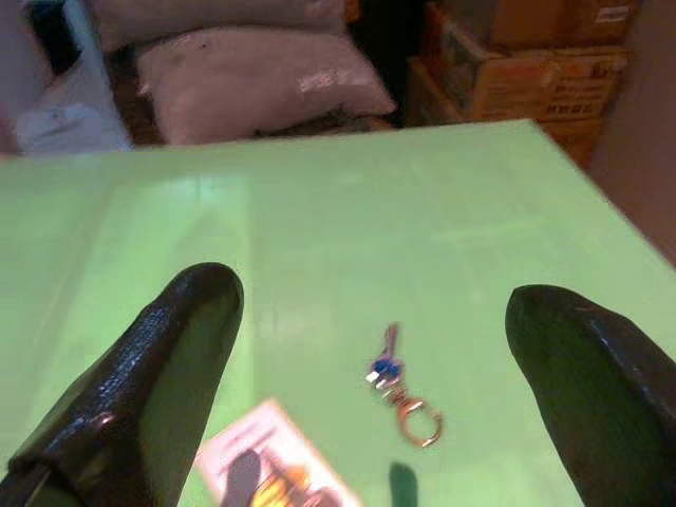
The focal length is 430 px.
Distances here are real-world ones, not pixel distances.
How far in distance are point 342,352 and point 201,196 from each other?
0.707 ft

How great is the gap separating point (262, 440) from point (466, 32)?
937mm

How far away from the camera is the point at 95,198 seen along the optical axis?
39.7cm

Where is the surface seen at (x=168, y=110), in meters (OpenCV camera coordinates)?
(-0.273, -0.224, 0.660)

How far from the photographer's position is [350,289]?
1.021 ft

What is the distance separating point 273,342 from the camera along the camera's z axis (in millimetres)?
279

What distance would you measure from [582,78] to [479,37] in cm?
22.4

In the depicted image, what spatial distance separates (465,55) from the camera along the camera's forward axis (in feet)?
2.910

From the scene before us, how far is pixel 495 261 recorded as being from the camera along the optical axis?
332 mm

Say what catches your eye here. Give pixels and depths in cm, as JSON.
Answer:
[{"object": "small card", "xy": [268, 461], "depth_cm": 22.6}]

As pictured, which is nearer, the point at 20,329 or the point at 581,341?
the point at 581,341

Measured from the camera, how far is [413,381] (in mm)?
257

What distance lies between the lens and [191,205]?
0.388m

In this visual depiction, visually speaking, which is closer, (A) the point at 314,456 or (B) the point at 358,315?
(A) the point at 314,456

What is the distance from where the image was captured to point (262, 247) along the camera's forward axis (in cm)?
34.6

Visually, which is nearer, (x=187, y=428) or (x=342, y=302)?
(x=187, y=428)

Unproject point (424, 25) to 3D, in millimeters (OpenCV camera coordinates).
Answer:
(201, -573, 1065)

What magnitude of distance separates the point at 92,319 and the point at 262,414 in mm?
147
